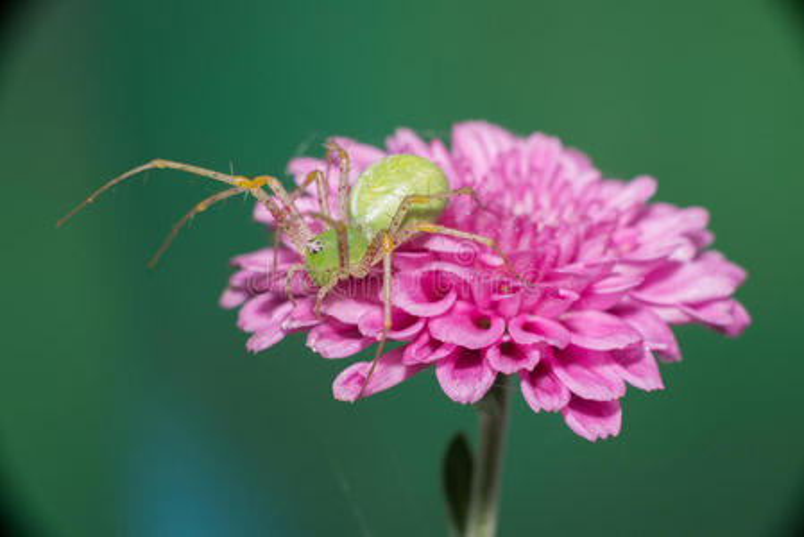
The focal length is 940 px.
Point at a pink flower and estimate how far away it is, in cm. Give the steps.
Pixel: (489, 308)
Edges: (228, 287), (744, 276)
Size in pixels = √((744 − 228)² + (287 − 276)²) = 516 px
Real size ≈ 4.5 cm
Distance from the camera = focal length × real size / size in pixels = 940 × 4.5 / 516 = 8.2 cm
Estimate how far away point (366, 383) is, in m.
0.07
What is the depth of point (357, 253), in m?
0.08
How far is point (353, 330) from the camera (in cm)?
8.0
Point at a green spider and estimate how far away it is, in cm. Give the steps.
Pixel: (348, 235)
Edges: (72, 210), (491, 238)
Size in pixels = √((491 − 72)² + (238 − 210)²) = 420 px
Real size ≈ 3.7 cm
Distance from the camera = focal length × real size / size in pixels = 940 × 3.7 / 420 = 8.3 cm
